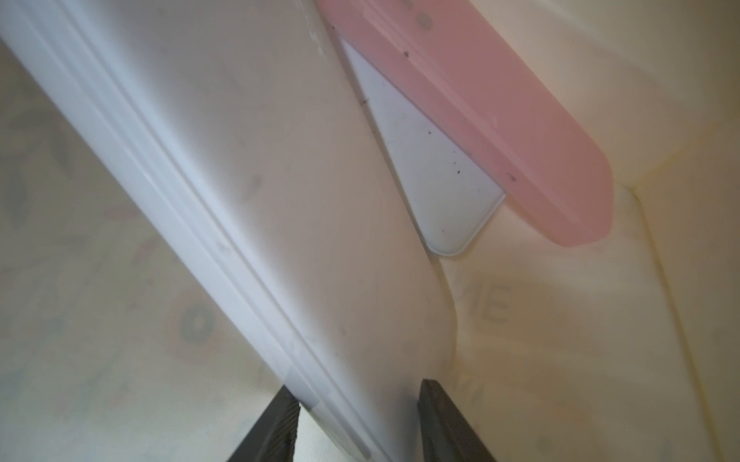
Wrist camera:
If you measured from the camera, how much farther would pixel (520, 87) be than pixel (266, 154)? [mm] 88
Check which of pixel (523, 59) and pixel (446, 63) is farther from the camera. pixel (523, 59)
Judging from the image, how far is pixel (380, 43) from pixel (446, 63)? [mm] 37
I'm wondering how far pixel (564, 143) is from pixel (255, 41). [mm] 187
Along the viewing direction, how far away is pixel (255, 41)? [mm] 74
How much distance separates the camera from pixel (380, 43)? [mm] 132
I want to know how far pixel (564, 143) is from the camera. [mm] 167
